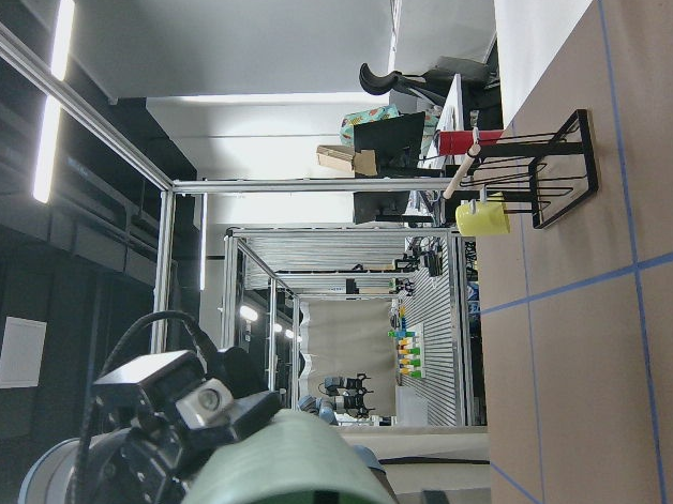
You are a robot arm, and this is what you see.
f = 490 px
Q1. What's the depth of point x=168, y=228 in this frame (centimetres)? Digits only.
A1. 147.7

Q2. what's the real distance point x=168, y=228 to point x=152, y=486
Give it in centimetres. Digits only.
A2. 132.3

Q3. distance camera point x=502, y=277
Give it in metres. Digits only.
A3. 1.202

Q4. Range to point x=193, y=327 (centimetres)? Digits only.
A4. 35.9

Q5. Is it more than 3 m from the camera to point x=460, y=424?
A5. nope

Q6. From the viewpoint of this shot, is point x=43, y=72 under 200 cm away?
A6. yep

